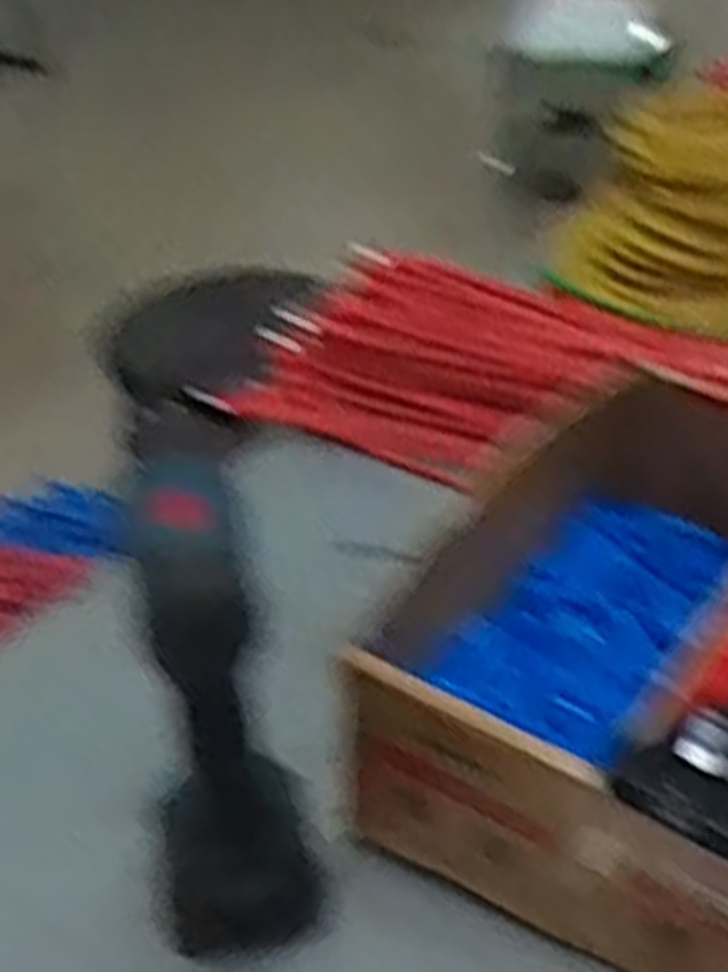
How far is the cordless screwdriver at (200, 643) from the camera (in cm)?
53.3
